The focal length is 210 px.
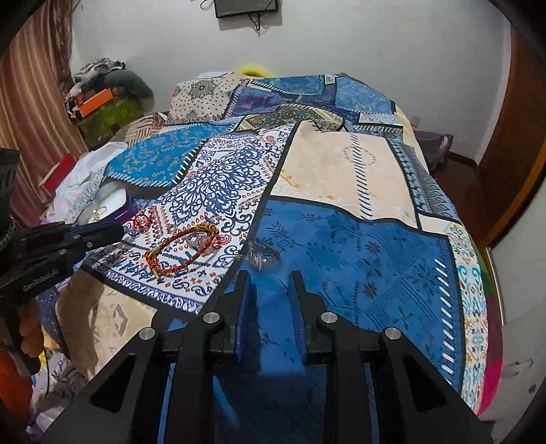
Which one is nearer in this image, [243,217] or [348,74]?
[243,217]

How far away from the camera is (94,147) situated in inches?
49.76

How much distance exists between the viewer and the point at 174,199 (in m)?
0.212

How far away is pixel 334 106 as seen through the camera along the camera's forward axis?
20.81 inches

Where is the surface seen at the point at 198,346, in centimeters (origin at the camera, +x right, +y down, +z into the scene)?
(-2.3, 4.1, 6.1)

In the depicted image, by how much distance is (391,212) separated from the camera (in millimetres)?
194

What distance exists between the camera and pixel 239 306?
0.282 feet

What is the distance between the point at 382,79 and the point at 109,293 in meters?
1.676

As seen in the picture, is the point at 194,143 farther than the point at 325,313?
Yes

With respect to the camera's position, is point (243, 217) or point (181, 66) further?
point (181, 66)

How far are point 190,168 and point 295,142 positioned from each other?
0.169 meters

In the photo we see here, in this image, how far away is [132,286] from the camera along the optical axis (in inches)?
5.29

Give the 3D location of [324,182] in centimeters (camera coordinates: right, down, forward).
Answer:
(6.8, -5.0, 23.4)

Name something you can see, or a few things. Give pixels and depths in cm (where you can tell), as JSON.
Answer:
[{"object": "patchwork bedspread", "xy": [341, 164], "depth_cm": 27.1}, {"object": "silver ring", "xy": [261, 258]}]

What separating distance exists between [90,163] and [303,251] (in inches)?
40.63

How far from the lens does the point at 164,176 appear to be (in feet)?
1.028

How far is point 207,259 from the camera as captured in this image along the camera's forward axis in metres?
0.158

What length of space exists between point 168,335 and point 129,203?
239 mm
